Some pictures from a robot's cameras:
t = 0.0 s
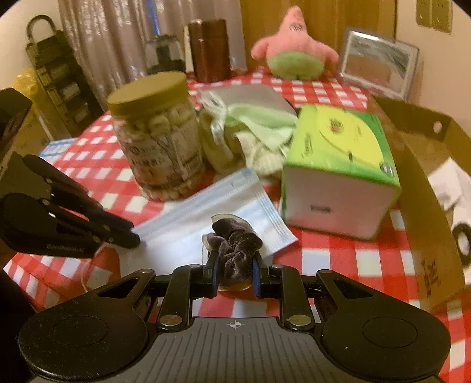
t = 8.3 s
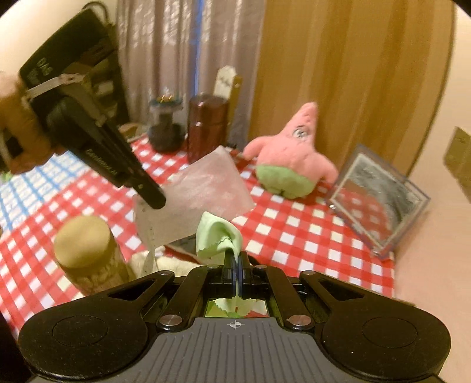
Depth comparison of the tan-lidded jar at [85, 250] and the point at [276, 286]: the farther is the tan-lidded jar at [85, 250].
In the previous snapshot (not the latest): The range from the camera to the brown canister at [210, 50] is 501 mm.
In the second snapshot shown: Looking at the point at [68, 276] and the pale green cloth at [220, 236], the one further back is the point at [68, 276].
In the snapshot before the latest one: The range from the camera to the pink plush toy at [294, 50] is 445 mm.
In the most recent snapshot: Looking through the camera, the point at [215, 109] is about 520 mm away.
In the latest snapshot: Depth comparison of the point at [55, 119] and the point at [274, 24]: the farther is the point at [274, 24].
